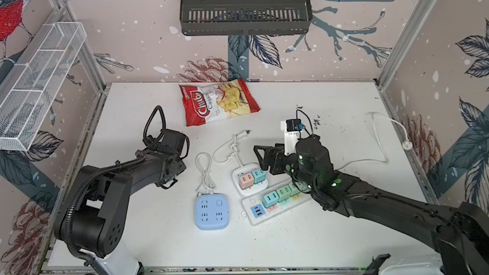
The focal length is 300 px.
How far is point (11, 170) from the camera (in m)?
0.779
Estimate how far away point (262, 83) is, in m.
1.274
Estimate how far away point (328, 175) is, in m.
0.659
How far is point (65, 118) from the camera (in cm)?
103.8
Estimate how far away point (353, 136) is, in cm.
106.5
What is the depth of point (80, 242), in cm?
46.8
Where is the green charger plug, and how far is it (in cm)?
(282, 194), 84.9 cm
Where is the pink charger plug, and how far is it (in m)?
(246, 182), 0.875 m
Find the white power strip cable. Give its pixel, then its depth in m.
(407, 145), 1.018 m
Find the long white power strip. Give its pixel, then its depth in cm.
(286, 205), 87.1 cm
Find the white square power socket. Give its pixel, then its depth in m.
(255, 189), 0.903 m
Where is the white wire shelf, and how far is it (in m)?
(59, 46), 0.924 m
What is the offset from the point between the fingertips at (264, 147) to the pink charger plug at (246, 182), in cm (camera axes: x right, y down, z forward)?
-5.2, 10.6, 2.9
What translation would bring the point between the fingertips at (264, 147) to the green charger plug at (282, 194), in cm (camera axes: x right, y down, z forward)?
5.2, 13.4, 0.3
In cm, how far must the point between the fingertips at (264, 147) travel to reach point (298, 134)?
13.7
